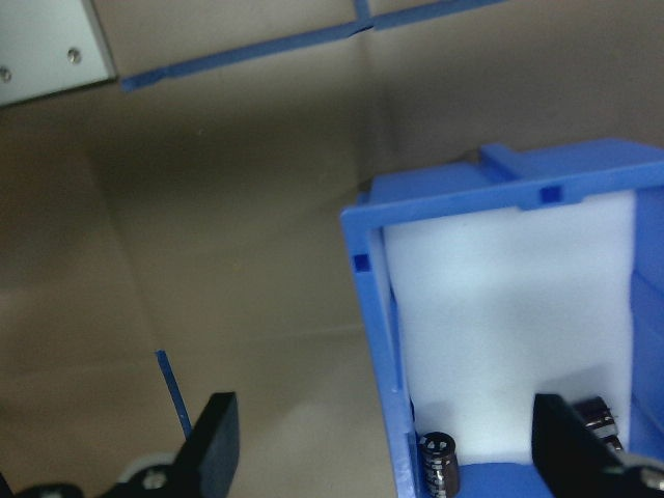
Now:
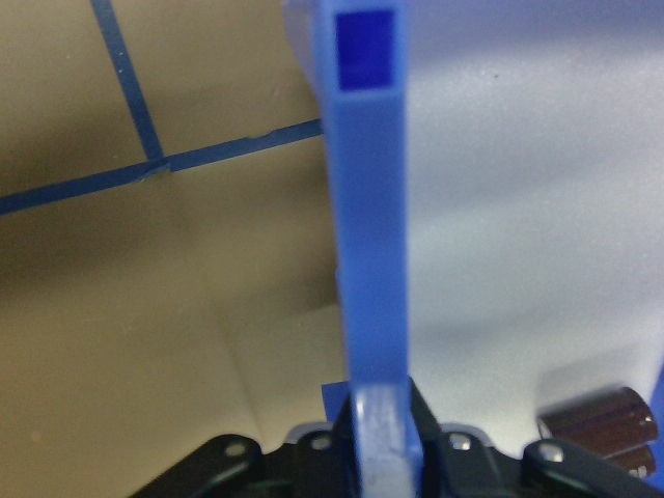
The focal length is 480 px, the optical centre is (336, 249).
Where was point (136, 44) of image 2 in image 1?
out of view
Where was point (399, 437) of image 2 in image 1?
moved
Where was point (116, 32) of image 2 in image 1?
out of view
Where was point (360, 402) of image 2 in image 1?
moved
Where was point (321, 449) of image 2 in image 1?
on the gripper
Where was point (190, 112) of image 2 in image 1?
out of view
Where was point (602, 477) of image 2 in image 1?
on the gripper
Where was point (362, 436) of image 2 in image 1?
moved
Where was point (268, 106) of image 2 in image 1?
out of view
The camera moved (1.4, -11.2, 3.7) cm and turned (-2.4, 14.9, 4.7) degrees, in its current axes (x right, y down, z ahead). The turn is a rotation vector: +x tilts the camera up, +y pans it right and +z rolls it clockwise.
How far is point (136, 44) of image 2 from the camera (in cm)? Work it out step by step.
Match in image 1: out of view, so can't triangulate
Depth ≈ 25.8 cm
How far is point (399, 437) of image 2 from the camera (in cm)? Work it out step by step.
Match in image 1: it moved, so can't triangulate
Depth ≈ 10.3 cm
